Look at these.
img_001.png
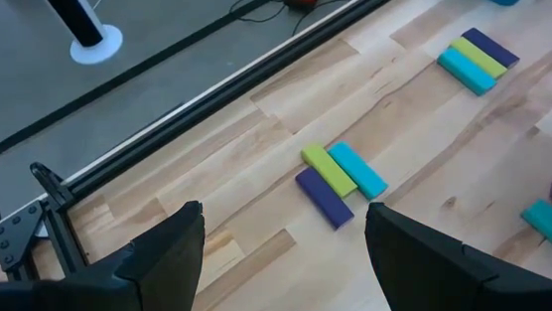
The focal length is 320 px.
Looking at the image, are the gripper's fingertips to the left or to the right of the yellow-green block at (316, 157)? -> left
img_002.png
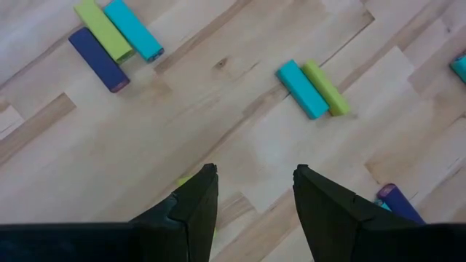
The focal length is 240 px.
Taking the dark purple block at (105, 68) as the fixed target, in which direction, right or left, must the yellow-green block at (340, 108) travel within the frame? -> left
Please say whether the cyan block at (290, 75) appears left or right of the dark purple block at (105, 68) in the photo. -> right
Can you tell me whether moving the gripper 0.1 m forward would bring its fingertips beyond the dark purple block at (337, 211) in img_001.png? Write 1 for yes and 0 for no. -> 0
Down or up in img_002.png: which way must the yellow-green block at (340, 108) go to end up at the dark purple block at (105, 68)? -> up
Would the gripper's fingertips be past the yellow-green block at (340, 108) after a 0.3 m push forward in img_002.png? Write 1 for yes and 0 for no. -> 1
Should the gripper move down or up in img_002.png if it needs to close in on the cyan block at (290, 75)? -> up
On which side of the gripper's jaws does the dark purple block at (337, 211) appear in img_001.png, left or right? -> right
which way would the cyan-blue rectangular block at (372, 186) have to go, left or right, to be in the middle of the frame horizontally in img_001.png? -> left
